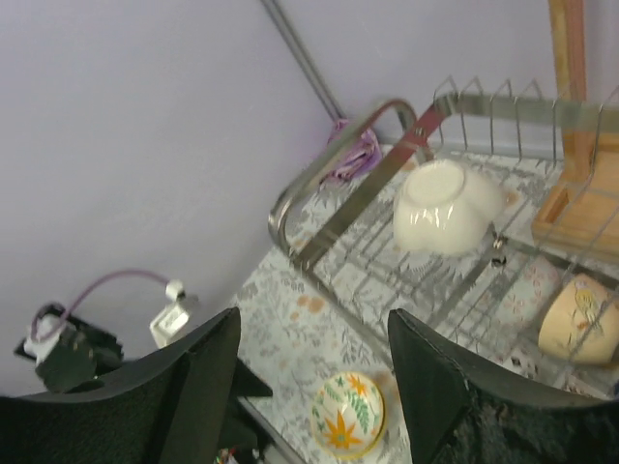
Going 0.15 metres along the direction the fingers point: short of the white bowl located at 446,205 still?
A: No B: Yes
A
To get my fingers lined up with the white bowl located at 446,205, which way and how far do I move sideways?
A: right: 0.102 metres B: left: 0.102 metres
A
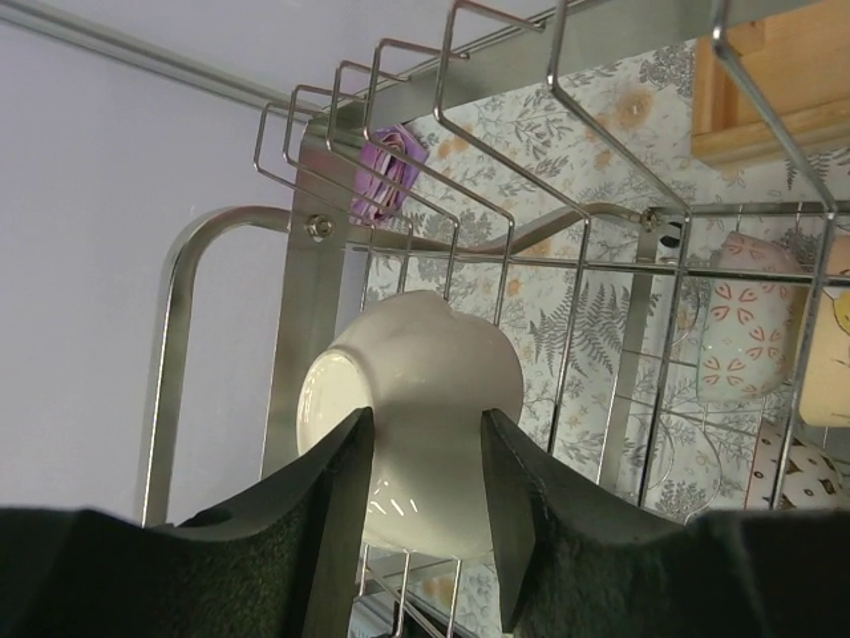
Going 0.02 metres along the direction the fingers point: short of the white bowl located at 429,364 still?
A: Yes B: No
B
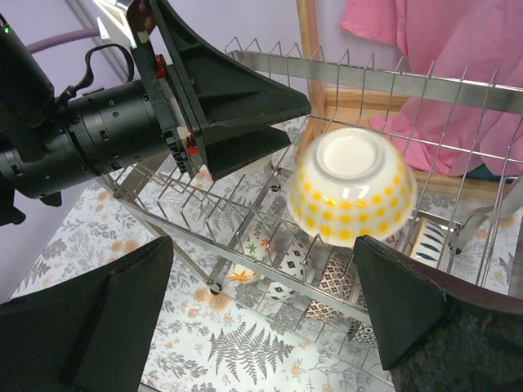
Going 0.13 metres along the direction the fingers point: short of the bowl located at 353,188 still?
A: No B: Yes
A
